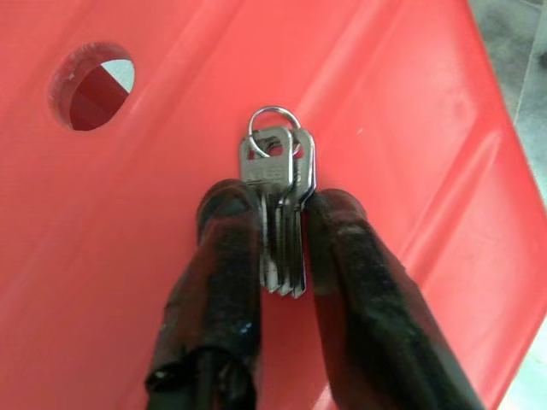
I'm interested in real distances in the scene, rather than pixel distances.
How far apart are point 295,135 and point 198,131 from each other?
1.20 inches

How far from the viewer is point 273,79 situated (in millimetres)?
107

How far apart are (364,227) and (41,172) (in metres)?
0.095

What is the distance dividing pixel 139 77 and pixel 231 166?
0.040 metres

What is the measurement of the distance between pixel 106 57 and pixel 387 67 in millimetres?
93

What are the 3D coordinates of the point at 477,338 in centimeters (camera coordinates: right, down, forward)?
(6.2, 4.1, 9.9)

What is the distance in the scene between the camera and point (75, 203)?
0.102m

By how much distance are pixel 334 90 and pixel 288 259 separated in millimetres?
55

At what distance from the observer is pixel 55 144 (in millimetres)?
105

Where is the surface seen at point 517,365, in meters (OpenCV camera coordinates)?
(0.073, 0.048, 0.098)

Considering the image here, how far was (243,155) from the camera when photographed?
10.7 cm

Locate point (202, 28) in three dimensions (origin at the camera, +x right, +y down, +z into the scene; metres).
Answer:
(-0.021, -0.055, 0.108)

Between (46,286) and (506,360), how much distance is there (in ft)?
0.447

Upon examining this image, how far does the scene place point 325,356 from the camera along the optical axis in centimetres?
7.0

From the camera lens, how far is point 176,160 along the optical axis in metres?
0.103

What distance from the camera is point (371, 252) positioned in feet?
0.209

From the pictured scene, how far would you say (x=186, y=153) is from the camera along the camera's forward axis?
10.3cm

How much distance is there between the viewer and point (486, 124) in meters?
0.111
